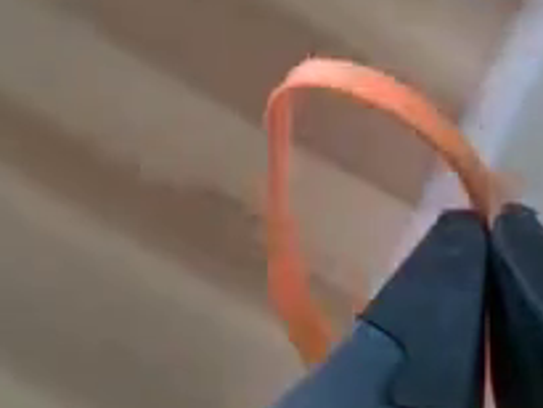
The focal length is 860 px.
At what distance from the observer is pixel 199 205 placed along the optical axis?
0.24 metres

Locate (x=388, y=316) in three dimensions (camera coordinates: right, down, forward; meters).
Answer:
(0.010, 0.010, 0.075)

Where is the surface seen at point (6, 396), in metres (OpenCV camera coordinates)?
(-0.065, 0.047, 0.237)

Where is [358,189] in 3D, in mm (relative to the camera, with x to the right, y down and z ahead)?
(25, -4, 244)

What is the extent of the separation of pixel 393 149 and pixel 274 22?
51 mm

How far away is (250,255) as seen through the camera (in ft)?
0.79

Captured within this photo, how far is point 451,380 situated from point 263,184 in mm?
181

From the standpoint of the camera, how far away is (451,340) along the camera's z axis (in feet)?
0.23

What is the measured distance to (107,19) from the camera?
0.25 m

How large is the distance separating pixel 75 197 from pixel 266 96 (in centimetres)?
5.8

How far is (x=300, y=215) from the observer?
9.57 inches

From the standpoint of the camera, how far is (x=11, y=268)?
0.787 feet

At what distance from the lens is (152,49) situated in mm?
246

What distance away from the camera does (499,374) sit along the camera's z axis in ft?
0.29

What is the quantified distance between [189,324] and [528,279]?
16.7cm

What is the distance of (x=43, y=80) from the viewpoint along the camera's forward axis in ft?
0.80
